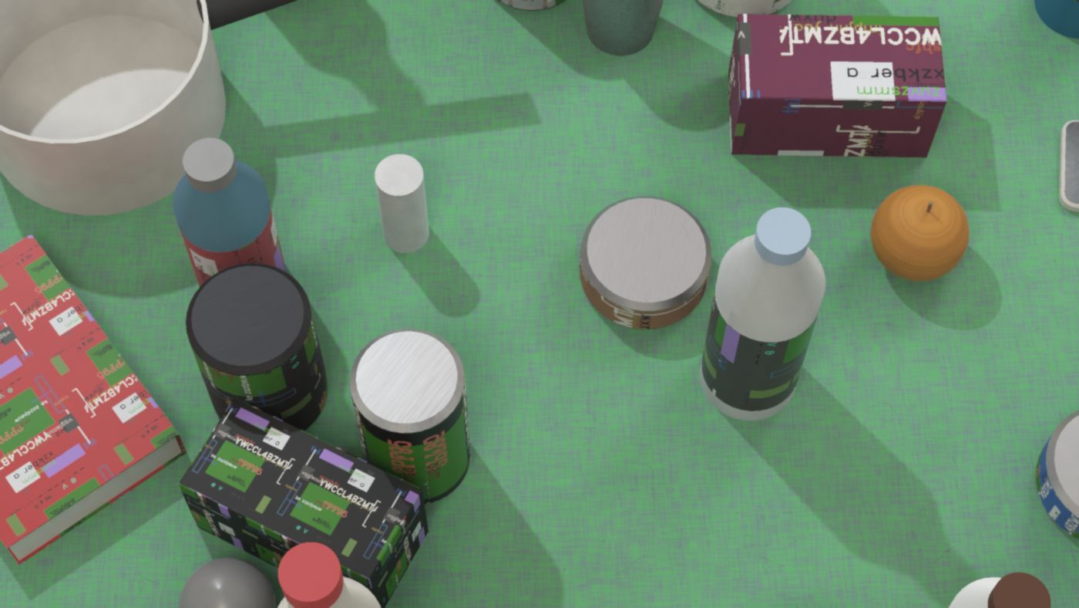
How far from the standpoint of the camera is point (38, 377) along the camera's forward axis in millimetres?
1164

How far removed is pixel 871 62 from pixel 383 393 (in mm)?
408

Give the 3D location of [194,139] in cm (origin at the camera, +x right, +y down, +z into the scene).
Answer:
(-23.0, -10.9, 123.8)

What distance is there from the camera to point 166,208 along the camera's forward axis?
1255 millimetres

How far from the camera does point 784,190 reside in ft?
4.14

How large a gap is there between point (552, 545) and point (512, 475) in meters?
0.05

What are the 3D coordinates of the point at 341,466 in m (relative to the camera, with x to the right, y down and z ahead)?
(-0.116, 0.095, 1.092)

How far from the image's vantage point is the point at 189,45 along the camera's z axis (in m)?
1.31

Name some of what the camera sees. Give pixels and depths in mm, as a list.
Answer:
- bottle (762, 318): 1064 mm
- can (645, 262): 1197 mm

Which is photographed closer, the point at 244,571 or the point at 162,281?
the point at 244,571

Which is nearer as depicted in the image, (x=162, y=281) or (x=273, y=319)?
(x=273, y=319)

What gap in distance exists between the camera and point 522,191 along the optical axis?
1.26 metres

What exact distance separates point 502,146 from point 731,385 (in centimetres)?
25.0

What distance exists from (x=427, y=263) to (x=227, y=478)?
0.22 m

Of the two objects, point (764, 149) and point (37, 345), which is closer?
point (37, 345)

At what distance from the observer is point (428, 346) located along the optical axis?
42.24 inches

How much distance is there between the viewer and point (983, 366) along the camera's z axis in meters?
1.20

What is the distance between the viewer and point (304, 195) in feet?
4.13
